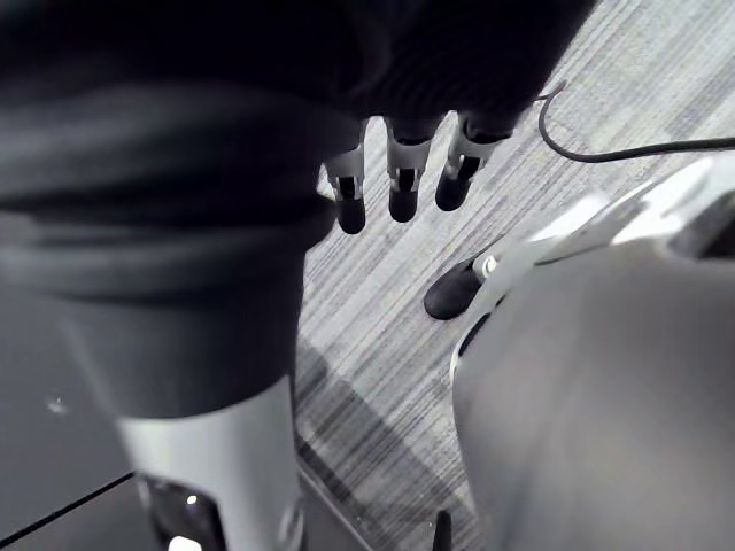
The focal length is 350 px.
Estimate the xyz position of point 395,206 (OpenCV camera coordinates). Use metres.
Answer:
(0.022, -0.049, 0.207)

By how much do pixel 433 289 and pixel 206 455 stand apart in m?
0.567

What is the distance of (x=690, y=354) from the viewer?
93 mm

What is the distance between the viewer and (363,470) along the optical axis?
0.680m

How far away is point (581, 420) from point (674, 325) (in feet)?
0.127

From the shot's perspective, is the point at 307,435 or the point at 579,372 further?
the point at 307,435

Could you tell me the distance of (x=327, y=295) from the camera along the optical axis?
0.701 m

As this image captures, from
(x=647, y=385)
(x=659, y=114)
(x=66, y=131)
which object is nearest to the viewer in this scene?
(x=66, y=131)

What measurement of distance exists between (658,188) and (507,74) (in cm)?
14.5

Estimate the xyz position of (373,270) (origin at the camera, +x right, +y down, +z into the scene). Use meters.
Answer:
(0.029, -0.036, 0.668)

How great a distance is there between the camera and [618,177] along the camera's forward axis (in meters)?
0.538

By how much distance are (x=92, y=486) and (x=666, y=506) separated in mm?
365

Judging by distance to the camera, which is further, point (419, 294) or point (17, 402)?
point (419, 294)

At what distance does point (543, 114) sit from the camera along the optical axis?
56.9 cm

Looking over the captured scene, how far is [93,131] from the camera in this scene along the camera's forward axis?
36 mm

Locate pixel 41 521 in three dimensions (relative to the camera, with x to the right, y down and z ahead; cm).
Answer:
(-22.4, 16.5, 23.9)

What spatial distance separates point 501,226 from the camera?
59.2 cm

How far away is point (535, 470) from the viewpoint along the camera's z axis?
0.108 metres

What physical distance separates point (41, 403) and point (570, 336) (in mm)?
403

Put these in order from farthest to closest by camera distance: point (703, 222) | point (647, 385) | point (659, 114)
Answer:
point (659, 114) > point (703, 222) > point (647, 385)

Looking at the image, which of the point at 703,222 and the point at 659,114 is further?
the point at 659,114

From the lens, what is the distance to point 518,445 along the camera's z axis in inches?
4.55

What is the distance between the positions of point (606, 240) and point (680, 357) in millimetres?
68
